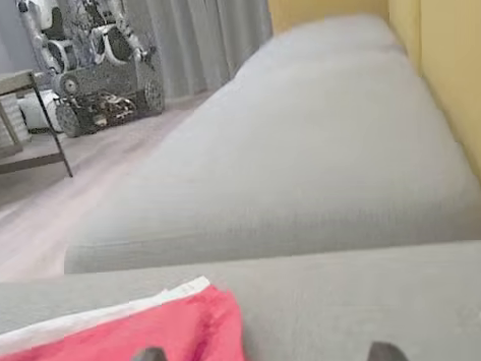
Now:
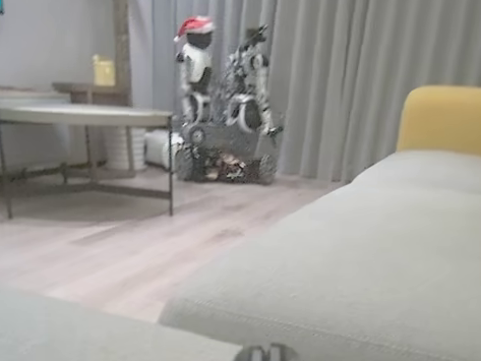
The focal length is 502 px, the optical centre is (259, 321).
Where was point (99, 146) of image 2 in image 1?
out of view
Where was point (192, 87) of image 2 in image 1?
[47, 35]
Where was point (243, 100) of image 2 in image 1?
[104, 31]
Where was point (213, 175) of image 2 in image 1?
[101, 121]
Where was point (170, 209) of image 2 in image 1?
[68, 171]
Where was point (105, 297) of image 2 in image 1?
[29, 277]
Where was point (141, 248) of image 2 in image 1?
[51, 219]
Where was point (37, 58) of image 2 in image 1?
out of view
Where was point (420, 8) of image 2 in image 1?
out of view
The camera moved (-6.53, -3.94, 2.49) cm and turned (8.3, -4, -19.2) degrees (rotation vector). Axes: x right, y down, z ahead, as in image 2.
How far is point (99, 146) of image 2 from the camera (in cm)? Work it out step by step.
Match in image 1: out of view, so can't triangulate
Estimated depth ≈ 316.8 cm
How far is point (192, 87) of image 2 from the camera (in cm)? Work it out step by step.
Match in image 1: (47, 35)
Lens distortion: small
With the camera's turn undone = (47, 35) rotated by (-8.3, 4, 19.2) degrees = (184, 86)
Parallax in x = 184 − 192 = -8 px, too small to triangulate
Estimated depth ≈ 355.2 cm
